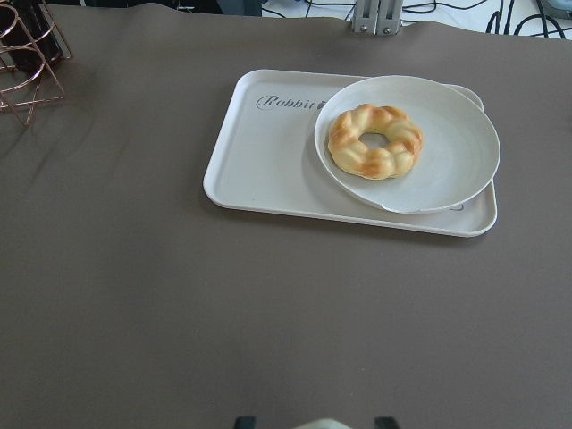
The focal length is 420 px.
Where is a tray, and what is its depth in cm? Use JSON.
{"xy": [264, 169], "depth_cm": 47.2}
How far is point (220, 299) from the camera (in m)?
0.389
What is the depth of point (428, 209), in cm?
40.2
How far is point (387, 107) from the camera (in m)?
0.479
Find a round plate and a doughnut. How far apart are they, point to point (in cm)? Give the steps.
Round plate: at (458, 163), depth ≈ 45.9 cm
Doughnut: at (394, 160), depth ≈ 43.5 cm
Gap in the image plane ≈ 7.6 cm
Depth gap = 45.9 − 43.5 = 2.4 cm
Straight-line distance = √(gap in the image plane² + depth gap²) = √(7.6² + 2.4²) = 8.0 cm
